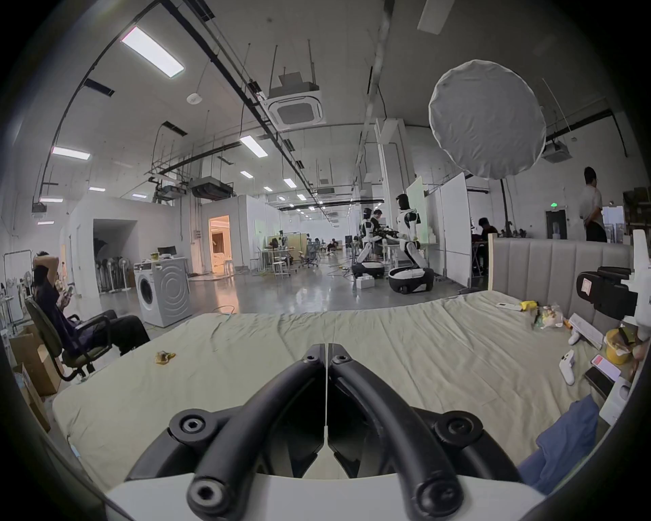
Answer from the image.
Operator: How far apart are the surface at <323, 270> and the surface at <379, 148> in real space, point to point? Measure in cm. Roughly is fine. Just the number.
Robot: 463
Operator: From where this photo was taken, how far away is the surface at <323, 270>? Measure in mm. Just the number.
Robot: 5927
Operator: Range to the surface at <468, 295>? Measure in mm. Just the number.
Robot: 990
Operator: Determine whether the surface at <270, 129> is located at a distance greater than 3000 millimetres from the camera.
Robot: yes
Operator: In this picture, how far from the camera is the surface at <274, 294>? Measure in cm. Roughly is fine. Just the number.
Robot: 368
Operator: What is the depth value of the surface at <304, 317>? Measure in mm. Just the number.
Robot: 1002
